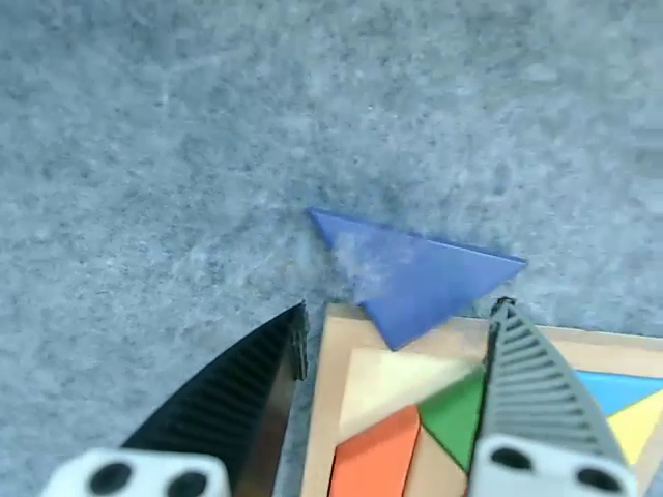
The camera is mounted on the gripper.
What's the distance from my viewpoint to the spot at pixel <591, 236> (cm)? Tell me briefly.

Maybe 13.7 centimeters.

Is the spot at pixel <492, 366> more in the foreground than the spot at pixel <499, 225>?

Yes.

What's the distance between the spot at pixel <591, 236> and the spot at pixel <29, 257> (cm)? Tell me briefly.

Close to 16.7 centimeters.

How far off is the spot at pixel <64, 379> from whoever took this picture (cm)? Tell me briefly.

Estimated at 15.8 centimeters.

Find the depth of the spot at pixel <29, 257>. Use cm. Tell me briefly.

Roughly 14.2 centimeters.

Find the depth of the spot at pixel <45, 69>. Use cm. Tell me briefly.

Close to 12.2 centimeters.

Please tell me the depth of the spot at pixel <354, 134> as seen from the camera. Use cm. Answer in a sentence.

It's 12.7 centimeters away.

